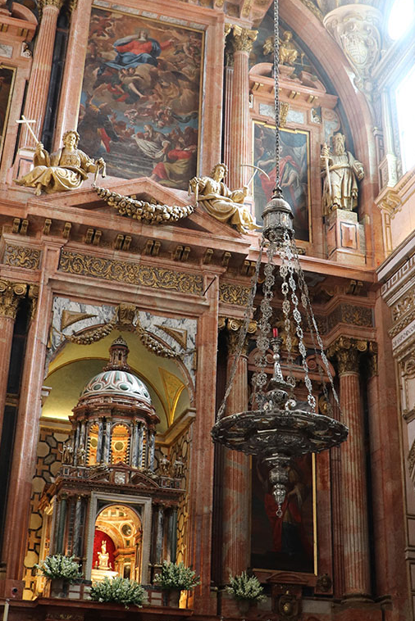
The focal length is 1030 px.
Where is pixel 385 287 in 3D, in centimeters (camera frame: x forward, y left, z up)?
(1642, -286, 38)

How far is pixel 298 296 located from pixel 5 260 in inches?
182

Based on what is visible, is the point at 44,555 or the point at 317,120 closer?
the point at 44,555

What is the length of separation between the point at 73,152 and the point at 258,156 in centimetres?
360

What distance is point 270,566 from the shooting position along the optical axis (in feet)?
49.2

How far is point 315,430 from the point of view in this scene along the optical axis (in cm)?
1026

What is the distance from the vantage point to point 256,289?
15.7 metres

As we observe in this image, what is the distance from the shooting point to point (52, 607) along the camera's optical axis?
526 inches

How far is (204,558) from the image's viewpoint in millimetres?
14347

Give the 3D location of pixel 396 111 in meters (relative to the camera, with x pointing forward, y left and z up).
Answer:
(17.51, -3.28, 3.44)

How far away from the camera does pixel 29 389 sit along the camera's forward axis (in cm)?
1445

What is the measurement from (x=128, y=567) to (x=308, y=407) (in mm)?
3447

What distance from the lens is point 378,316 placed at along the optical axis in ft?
53.7

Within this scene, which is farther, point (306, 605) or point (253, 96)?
point (253, 96)

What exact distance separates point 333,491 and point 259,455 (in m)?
5.25

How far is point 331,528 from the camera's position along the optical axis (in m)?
15.4

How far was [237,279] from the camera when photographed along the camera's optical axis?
16.3 meters

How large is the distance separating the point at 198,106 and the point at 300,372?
16.4 ft

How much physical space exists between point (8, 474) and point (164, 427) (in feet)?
18.8

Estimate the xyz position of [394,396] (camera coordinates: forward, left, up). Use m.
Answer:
(15.76, -2.84, -1.30)

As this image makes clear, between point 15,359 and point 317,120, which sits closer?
point 15,359
